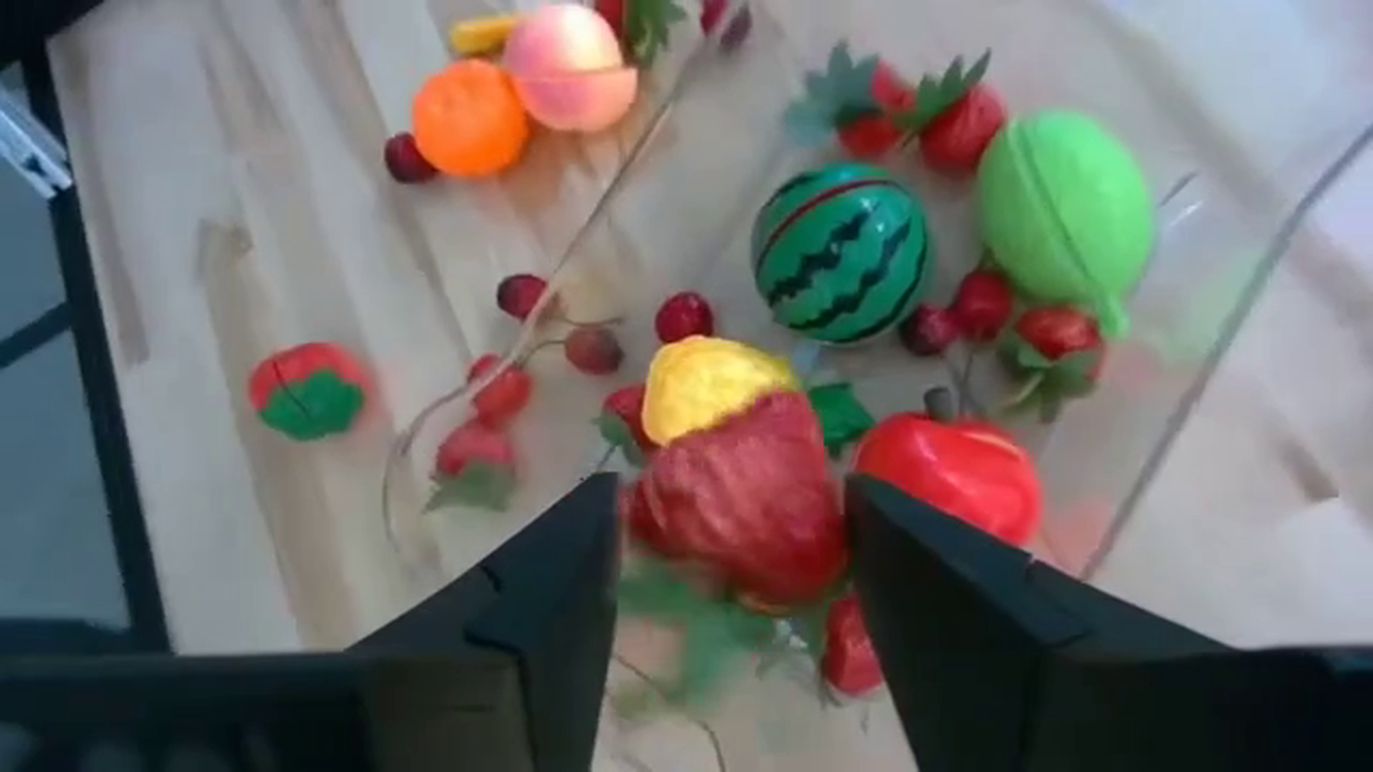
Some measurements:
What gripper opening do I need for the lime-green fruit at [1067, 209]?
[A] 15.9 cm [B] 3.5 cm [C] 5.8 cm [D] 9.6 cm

[C]

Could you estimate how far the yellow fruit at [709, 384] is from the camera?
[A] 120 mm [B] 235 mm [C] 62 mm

[B]

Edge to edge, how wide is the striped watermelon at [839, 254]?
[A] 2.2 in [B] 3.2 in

[A]

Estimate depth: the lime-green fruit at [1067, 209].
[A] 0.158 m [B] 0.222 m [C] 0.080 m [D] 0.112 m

[B]

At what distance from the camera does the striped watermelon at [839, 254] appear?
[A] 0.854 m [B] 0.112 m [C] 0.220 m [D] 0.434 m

[C]

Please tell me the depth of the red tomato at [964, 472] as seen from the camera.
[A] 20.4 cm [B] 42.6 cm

[A]

